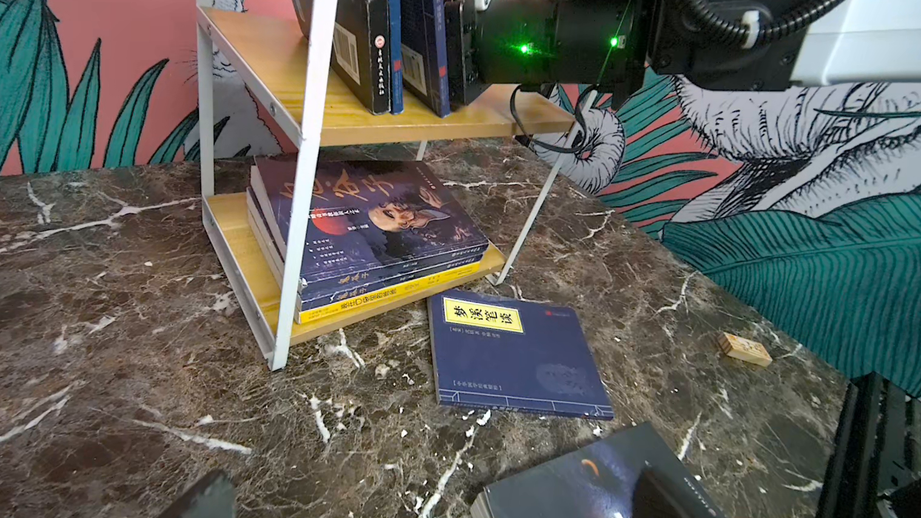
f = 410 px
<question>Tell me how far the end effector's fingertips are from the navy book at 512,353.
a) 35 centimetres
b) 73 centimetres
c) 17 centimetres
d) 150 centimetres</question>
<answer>a) 35 centimetres</answer>
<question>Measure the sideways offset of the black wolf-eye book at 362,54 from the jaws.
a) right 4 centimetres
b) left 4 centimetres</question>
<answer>b) left 4 centimetres</answer>
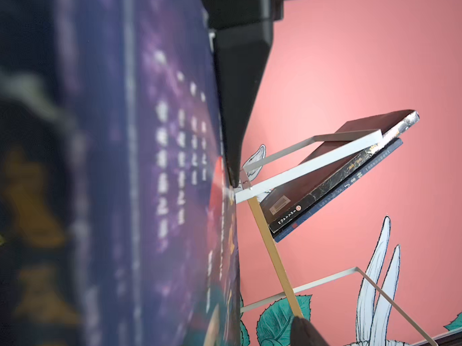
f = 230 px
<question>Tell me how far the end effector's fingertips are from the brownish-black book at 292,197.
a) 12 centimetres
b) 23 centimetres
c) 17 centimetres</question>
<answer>b) 23 centimetres</answer>
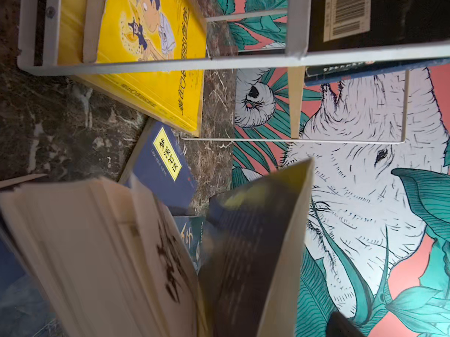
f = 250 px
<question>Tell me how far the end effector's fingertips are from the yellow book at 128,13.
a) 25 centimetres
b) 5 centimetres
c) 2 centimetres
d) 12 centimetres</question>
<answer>a) 25 centimetres</answer>
